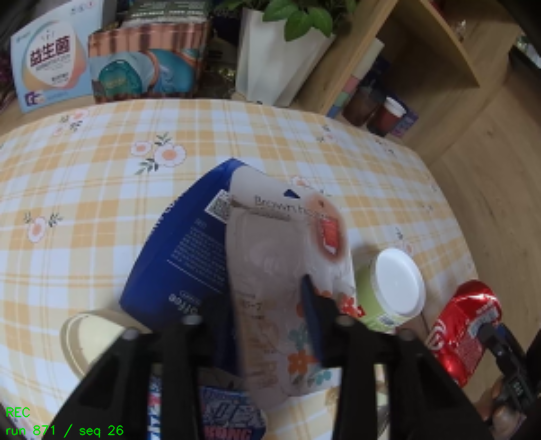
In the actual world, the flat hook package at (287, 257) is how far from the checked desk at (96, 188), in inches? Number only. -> 7.8
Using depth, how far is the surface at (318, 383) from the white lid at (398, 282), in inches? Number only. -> 4.3
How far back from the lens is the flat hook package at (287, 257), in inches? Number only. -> 5.4
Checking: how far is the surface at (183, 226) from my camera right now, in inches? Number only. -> 5.5
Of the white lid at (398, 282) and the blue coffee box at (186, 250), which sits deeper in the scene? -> white lid
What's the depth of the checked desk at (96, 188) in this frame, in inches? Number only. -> 6.4
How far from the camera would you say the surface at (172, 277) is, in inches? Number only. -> 4.7
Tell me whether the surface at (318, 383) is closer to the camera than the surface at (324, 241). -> Yes.
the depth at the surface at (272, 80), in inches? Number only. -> 12.7
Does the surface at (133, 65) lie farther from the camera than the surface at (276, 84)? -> No.
